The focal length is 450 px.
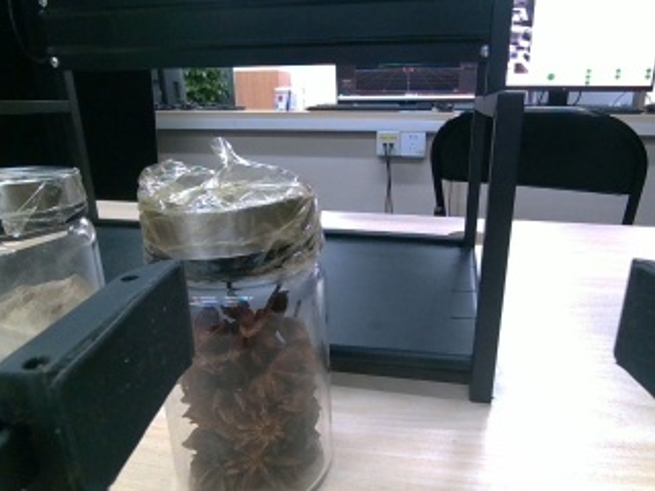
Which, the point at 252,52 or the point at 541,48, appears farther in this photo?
the point at 541,48

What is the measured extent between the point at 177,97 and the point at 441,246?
195.2cm

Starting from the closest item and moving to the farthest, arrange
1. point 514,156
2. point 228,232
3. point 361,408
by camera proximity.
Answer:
point 228,232 < point 514,156 < point 361,408

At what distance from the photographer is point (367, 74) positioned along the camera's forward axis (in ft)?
6.74

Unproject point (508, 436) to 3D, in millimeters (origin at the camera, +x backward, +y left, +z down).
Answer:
(-210, -88, 93)

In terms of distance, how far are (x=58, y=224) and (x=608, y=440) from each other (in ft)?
0.95

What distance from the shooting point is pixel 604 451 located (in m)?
0.20

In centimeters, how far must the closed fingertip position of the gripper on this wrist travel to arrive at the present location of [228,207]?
6.1

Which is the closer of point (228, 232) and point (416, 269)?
point (228, 232)

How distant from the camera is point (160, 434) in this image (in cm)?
22.6

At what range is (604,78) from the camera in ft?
5.54

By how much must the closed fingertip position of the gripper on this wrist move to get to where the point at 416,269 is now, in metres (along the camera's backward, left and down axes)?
(-0.279, -0.061, 0.014)

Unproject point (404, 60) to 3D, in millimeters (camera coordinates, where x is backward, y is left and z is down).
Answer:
(-394, -69, -165)

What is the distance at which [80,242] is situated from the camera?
0.24 meters

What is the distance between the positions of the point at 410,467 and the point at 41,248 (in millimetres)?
203

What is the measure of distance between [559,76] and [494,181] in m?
1.89

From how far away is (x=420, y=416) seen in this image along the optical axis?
0.750 feet

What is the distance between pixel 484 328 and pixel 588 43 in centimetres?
193.1

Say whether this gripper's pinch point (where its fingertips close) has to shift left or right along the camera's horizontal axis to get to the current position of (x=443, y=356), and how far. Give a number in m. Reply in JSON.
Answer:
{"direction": "right", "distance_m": 0.048}

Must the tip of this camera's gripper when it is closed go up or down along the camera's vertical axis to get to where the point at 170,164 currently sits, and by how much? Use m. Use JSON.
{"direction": "up", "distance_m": 0.037}

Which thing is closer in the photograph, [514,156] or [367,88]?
[514,156]

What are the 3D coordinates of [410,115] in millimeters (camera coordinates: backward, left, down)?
(-1703, -322, -502)

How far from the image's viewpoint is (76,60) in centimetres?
48.4

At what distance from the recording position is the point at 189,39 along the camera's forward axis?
0.44 meters

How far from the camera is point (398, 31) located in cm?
38.2

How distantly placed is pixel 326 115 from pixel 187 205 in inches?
66.54

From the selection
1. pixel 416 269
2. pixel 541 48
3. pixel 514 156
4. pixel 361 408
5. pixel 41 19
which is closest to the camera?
pixel 514 156
